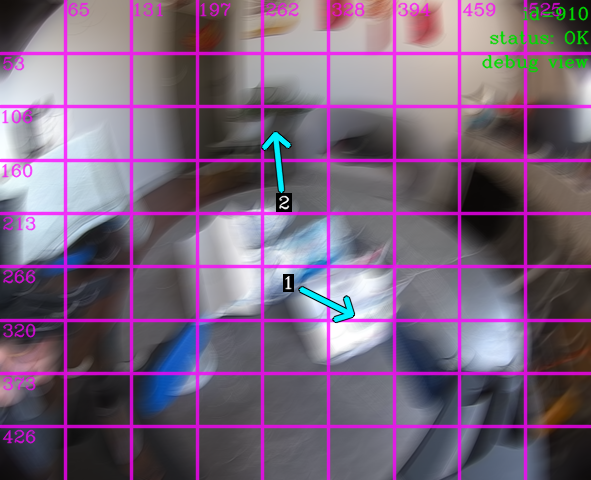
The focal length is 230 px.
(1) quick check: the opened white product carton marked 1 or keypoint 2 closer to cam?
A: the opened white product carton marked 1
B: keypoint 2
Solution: A
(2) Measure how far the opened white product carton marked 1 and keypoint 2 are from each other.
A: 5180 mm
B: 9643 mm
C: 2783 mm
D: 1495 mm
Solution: D
